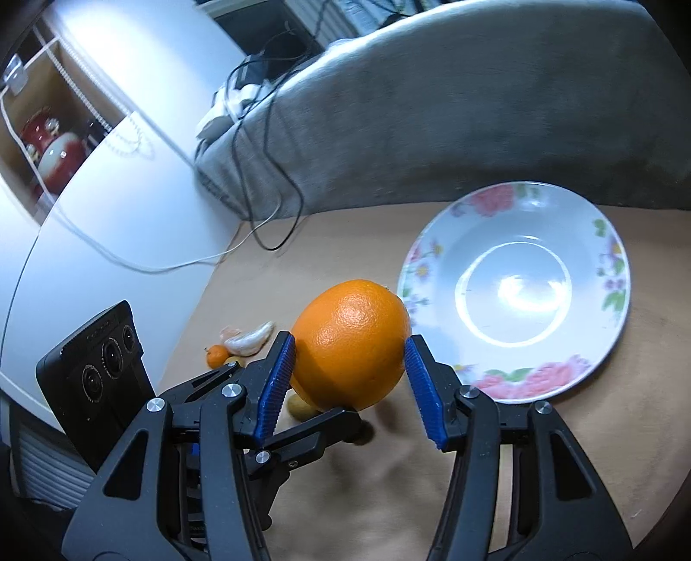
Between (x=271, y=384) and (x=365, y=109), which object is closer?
(x=271, y=384)

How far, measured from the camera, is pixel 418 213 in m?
0.289

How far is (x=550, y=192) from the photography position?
0.547 ft

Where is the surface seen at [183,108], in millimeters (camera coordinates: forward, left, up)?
(410, 351, 351)

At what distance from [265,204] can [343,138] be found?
25.5 cm

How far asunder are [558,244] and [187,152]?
61.4 cm

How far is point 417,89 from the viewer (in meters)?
0.174

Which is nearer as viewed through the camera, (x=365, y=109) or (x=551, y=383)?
(x=551, y=383)

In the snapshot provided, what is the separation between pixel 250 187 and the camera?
16.96 inches

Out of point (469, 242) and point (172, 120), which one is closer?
point (469, 242)

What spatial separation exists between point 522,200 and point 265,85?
401 mm

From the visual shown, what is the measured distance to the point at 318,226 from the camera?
15.44 inches

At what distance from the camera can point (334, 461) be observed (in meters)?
0.176

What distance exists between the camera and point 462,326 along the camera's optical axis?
18.5 cm

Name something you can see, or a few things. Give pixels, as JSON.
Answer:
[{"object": "white floral plate", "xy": [605, 276]}]

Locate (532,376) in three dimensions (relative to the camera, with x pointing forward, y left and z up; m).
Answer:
(0.122, -0.111, -0.062)

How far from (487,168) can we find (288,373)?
235mm

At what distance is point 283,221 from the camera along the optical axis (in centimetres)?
47.4
